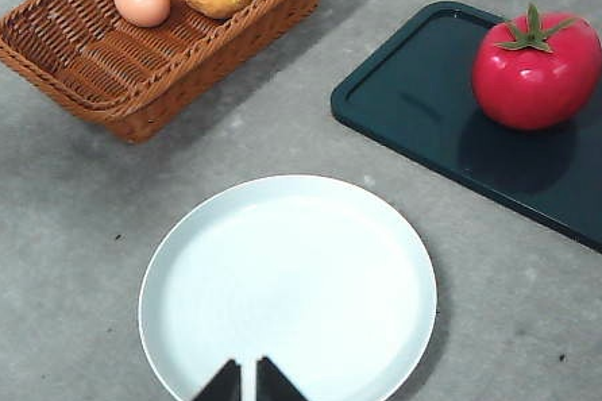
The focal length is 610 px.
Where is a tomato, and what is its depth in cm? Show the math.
Position in the image: (536, 69)
Edge pixels: (476, 55), (595, 84)
Apparent span = √((595 - 476)² + (84 - 55)²) = 122 px
True span ≈ 7.7 cm
Depth = focal length · true span / apparent span = 610 · 7.7 / 122 = 38.5 cm
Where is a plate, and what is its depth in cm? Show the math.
Position in the image: (288, 296)
Edge pixels: (144, 276), (435, 316)
Apparent span = √((435 - 144)² + (316 - 276)²) = 294 px
True span ≈ 18.6 cm
Depth = focal length · true span / apparent span = 610 · 18.6 / 294 = 38.6 cm
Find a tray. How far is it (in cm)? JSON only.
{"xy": [424, 99], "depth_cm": 47.3}
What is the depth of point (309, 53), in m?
0.535
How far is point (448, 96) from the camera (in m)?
0.470
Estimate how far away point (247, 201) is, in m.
0.437
